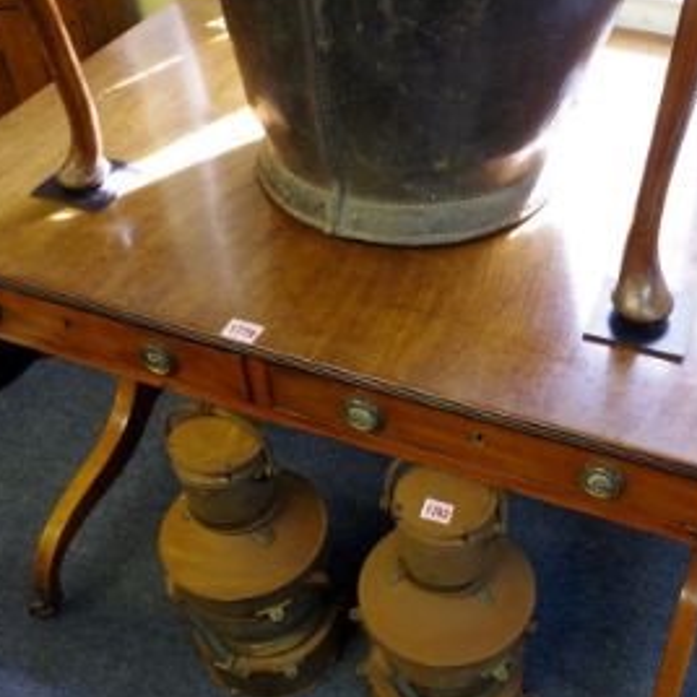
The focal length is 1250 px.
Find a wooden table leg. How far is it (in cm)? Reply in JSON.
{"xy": [672, 669], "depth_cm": 130.5}
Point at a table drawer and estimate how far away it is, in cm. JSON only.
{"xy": [498, 453], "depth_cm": 111.6}
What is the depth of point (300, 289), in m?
1.171
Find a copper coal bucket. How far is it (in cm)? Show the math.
Location: (409, 105)
Edges: (258, 115), (570, 89)
Size in pixels = √((570 - 258)² + (115 - 89)²) = 313 px
Physical size ≈ 27.3 cm
Depth = focal length · physical size / size in pixels = 1250 · 27.3 / 313 = 109.0 cm
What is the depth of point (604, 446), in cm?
105.5
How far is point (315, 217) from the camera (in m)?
1.218
